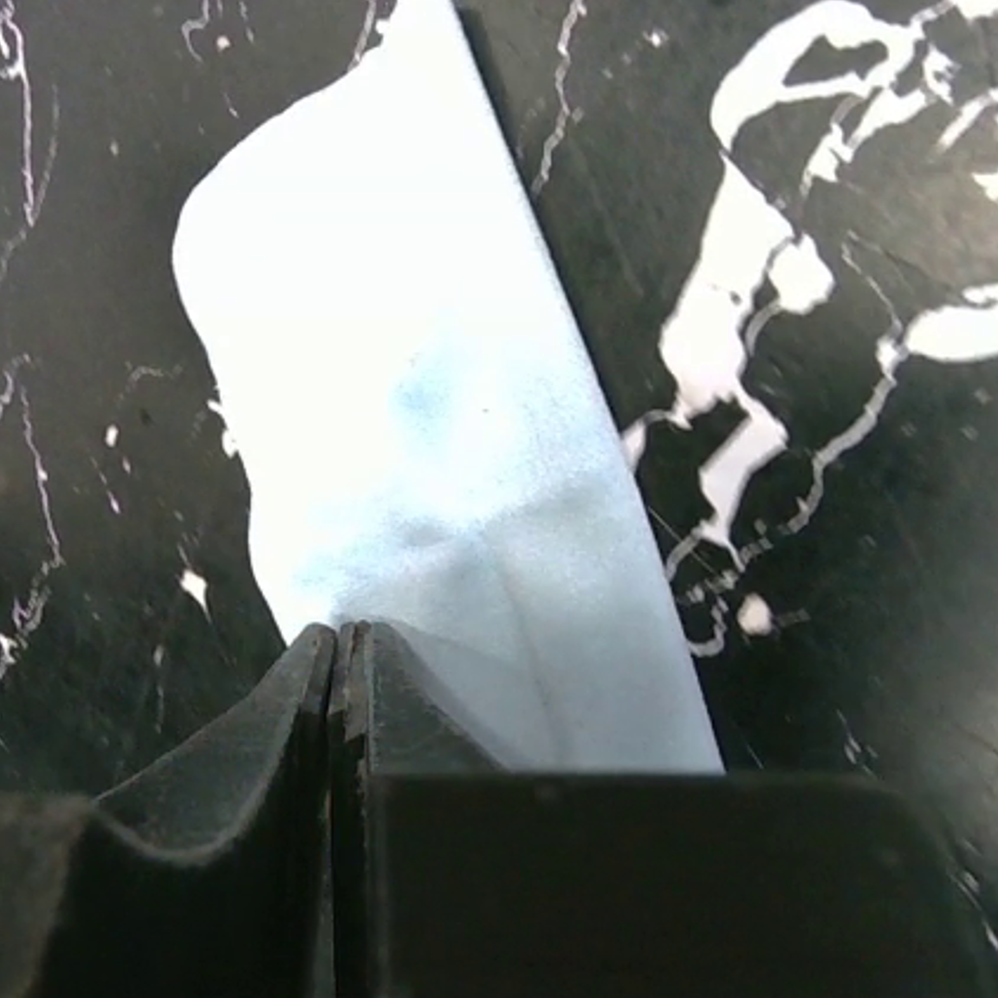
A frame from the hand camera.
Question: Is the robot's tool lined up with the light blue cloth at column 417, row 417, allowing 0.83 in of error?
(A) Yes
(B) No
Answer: (B) No

